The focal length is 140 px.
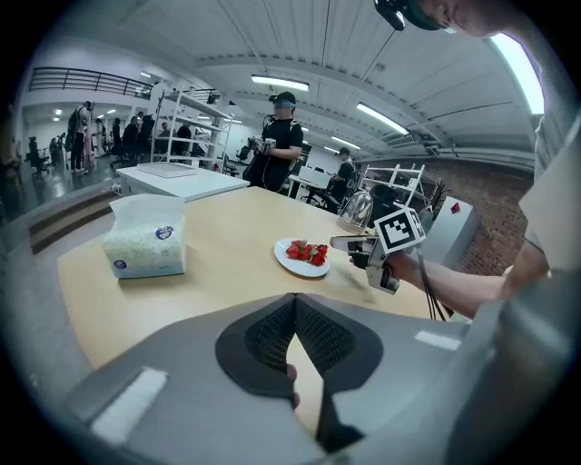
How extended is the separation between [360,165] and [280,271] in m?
5.765

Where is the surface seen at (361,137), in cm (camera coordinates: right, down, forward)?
(233.5, -305.5, 383.8)

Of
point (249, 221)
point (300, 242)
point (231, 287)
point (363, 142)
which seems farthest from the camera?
point (363, 142)

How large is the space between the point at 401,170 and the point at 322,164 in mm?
2677

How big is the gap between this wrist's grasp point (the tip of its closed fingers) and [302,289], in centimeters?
16.9

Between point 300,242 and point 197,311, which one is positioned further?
point 300,242

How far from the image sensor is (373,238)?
0.794 feet

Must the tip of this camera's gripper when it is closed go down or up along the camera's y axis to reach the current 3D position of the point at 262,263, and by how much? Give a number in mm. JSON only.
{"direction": "down", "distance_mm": 27}

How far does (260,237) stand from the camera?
1.261 ft

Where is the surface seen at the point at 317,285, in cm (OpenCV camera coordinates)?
(5.4, 12.6, 28.3)

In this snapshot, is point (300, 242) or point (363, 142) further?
point (363, 142)

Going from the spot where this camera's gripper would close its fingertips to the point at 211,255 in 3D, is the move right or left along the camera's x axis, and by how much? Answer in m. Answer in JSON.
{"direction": "left", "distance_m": 0.179}

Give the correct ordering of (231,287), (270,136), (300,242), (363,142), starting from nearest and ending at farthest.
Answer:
(231,287) → (300,242) → (270,136) → (363,142)

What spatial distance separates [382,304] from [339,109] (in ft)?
14.251

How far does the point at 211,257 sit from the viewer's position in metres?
0.257

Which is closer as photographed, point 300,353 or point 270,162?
point 300,353

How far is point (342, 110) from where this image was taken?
2.829 meters

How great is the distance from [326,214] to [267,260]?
59.5 cm

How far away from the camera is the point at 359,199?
62.9 cm

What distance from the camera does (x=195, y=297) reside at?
173 mm

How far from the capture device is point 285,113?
0.921m

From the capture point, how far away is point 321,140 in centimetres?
454.5

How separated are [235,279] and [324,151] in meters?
5.290

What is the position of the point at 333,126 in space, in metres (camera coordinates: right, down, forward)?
(1.391, -3.441, 3.919)

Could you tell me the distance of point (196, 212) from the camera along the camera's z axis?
39.1 centimetres

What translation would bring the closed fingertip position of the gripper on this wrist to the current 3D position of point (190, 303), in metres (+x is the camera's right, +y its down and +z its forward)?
(-0.161, 0.060, 0.051)

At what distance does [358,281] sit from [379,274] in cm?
10.9
